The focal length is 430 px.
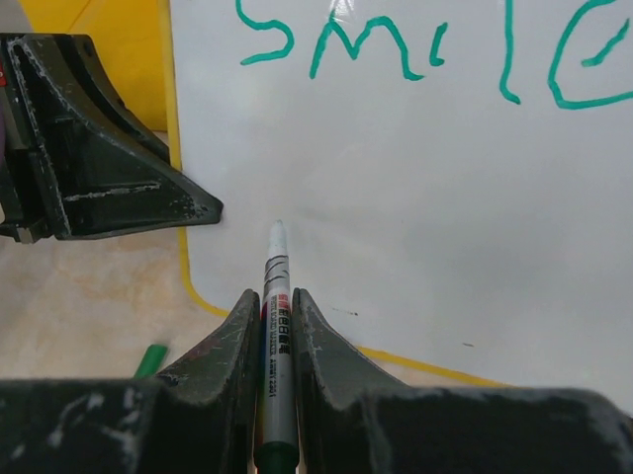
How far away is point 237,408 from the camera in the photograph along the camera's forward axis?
6.6 centimetres

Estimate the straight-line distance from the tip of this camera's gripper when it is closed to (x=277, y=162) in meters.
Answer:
0.089

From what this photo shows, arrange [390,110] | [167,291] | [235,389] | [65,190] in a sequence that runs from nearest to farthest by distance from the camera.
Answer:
[235,389], [390,110], [65,190], [167,291]

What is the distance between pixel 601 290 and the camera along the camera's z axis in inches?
8.13

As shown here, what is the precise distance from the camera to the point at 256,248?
9.73 inches

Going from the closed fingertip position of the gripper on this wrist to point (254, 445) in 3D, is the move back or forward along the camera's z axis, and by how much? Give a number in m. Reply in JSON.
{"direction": "back", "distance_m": 0.058}

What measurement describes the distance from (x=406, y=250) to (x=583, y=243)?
77mm

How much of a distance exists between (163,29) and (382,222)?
0.455ft

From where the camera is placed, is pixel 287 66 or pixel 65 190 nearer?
pixel 287 66

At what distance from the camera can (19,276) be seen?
12.84 inches

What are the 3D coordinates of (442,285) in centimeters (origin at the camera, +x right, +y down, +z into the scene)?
(6.6, 2.6, 22.9)

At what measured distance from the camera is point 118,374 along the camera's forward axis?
0.963 feet

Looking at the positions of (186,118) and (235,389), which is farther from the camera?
(186,118)

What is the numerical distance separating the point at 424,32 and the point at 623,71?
0.236 ft

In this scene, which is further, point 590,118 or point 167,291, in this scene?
point 167,291

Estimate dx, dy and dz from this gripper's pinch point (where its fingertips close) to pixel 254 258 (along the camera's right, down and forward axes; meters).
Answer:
(-0.024, -0.009, 0.104)

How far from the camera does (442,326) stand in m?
0.243

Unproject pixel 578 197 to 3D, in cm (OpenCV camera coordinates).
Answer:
(11.1, -1.7, 18.7)

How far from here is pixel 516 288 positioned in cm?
21.8

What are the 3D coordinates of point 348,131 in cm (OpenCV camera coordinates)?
(1.4, -4.8, 19.8)

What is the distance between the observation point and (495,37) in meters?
0.164

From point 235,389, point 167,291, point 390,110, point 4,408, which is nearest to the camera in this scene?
point 4,408

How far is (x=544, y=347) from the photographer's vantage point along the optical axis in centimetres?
23.2

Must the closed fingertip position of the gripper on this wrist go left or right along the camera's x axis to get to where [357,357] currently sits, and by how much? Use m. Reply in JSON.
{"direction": "right", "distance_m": 0.021}

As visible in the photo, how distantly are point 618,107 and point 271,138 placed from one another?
0.142 m

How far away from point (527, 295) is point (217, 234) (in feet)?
0.555

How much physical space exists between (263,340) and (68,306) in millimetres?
264
